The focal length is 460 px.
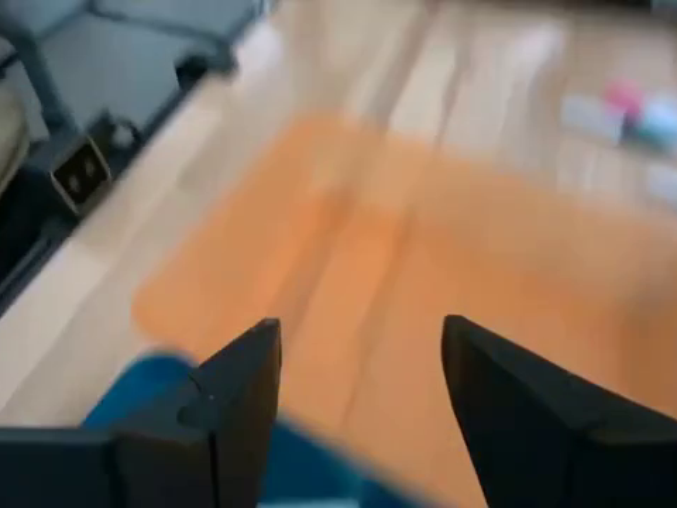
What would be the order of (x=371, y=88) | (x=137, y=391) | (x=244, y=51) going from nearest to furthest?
(x=137, y=391)
(x=371, y=88)
(x=244, y=51)

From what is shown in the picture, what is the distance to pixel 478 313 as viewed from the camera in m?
0.294

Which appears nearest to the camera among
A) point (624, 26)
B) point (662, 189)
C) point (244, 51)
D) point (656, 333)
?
point (656, 333)

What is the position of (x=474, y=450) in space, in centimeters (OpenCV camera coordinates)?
(2.6, 3.8, 9.0)

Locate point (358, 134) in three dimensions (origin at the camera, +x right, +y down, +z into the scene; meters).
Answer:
(0.017, -0.101, 0.390)

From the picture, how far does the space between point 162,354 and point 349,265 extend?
143mm

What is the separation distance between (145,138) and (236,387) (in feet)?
1.207

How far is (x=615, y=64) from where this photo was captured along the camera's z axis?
45.7 centimetres

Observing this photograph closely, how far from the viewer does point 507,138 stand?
39.2cm

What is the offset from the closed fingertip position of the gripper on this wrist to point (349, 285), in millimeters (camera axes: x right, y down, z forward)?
(2, 2, 194)

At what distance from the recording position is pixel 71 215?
31.7 cm

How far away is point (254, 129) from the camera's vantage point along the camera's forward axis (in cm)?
39.4

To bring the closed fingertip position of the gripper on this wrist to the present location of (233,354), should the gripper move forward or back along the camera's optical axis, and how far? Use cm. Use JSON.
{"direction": "back", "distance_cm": 2.8}

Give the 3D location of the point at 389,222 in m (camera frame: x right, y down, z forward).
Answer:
(0.037, -0.023, 0.335)

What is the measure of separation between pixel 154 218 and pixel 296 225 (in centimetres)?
10.7

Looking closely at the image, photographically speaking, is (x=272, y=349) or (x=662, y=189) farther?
(x=662, y=189)

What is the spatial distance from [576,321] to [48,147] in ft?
1.198

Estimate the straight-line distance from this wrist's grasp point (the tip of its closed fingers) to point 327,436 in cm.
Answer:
16.0

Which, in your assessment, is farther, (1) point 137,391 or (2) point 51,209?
(2) point 51,209

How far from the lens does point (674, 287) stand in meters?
0.264

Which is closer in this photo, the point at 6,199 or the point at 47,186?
the point at 47,186

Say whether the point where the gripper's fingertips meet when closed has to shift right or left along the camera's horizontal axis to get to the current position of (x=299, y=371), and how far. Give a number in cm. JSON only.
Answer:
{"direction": "left", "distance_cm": 2.8}

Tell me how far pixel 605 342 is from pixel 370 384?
148 millimetres

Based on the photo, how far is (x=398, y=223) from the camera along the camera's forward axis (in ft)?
1.101

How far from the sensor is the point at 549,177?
36.7cm

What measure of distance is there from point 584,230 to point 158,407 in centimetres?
33.9

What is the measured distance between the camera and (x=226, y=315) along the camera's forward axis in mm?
288
